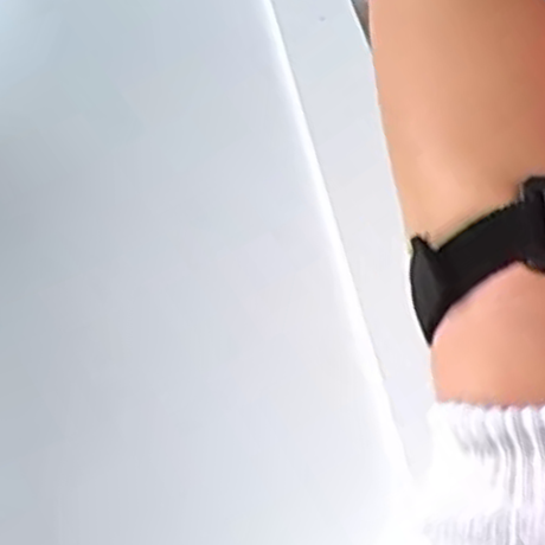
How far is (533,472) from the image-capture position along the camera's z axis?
0.246m

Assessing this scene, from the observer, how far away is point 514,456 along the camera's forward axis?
24.9 centimetres

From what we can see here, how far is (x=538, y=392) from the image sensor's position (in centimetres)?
25.3

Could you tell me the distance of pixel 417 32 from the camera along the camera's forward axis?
1.040 ft

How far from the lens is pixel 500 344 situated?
0.261 metres

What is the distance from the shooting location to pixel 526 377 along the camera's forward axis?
0.835 ft

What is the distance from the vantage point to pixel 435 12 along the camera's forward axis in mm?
312
